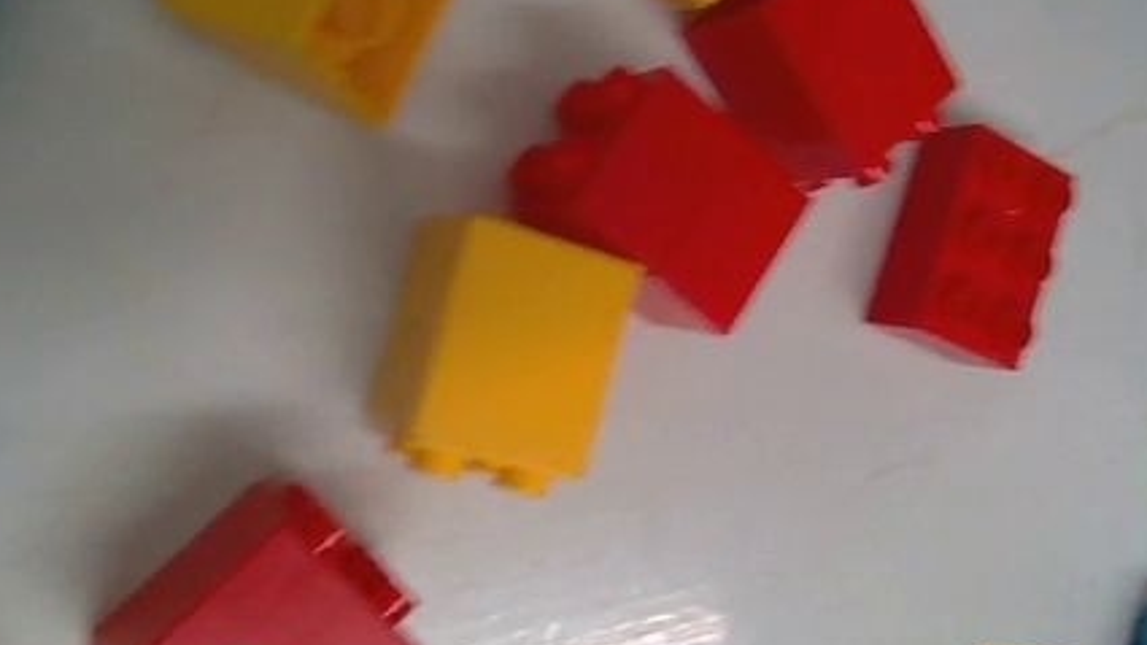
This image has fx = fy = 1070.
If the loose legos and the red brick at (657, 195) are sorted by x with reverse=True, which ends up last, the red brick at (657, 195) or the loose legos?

the red brick

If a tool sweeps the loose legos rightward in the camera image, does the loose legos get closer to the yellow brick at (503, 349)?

no

